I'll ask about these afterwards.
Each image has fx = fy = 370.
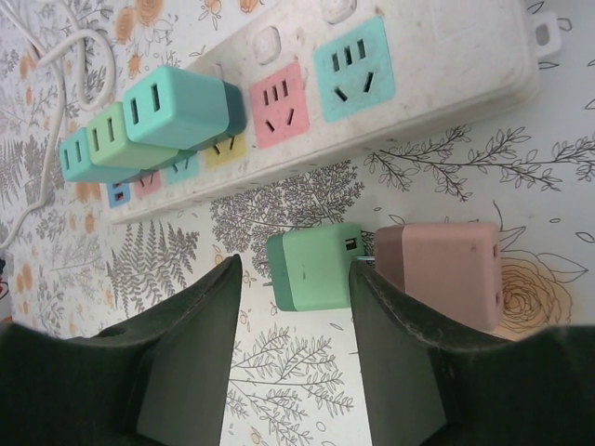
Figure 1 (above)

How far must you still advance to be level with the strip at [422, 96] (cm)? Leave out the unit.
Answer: 4.0
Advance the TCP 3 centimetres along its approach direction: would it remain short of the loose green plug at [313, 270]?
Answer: no
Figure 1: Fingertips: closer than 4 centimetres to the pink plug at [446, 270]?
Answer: no
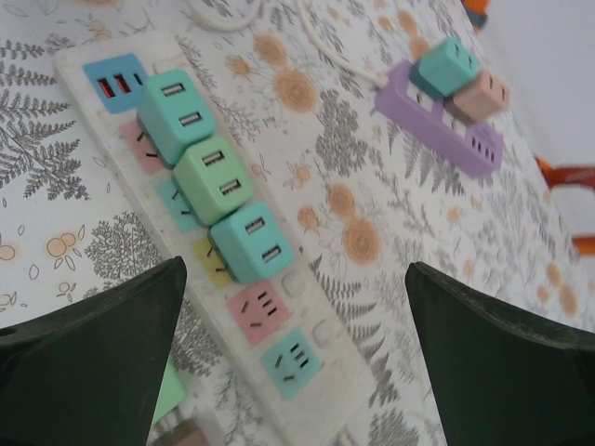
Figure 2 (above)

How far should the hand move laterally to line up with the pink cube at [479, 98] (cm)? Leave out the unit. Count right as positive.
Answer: 17.2
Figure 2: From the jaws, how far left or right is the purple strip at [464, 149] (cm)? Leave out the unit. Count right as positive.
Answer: 17.5
